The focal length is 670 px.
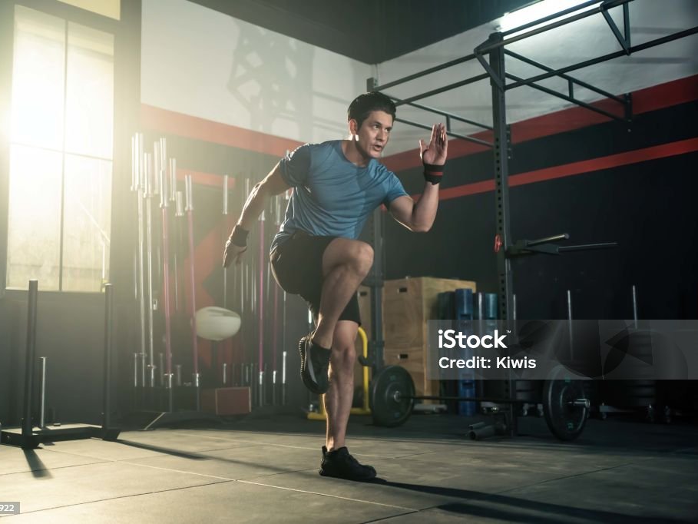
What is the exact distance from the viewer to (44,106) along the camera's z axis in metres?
5.05

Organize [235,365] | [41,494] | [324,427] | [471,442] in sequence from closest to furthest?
[41,494]
[471,442]
[324,427]
[235,365]

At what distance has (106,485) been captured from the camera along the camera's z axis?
94.9 inches

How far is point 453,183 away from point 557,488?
5.06 meters

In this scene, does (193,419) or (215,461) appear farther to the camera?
(193,419)

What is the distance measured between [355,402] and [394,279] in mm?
1965

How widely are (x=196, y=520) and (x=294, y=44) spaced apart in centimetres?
597

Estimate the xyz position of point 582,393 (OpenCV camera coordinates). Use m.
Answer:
(1.37, 0.77, 3.92)

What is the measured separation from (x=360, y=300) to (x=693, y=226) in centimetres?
299

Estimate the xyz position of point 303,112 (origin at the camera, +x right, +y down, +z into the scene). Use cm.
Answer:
(-48, -157, 705)

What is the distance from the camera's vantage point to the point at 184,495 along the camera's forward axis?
222cm

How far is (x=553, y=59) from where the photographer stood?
616 cm

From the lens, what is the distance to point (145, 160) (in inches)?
214

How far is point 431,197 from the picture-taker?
2.48 meters

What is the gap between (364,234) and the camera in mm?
5797

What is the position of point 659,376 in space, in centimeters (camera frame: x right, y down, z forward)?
(230, 85, 496)

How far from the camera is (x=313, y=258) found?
8.12 feet

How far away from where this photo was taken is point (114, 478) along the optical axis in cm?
258

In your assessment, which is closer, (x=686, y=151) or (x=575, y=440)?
(x=575, y=440)

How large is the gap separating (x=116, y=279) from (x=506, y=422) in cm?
313

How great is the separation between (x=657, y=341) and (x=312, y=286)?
3484mm

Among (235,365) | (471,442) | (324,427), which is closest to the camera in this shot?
(471,442)

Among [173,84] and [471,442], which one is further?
[173,84]
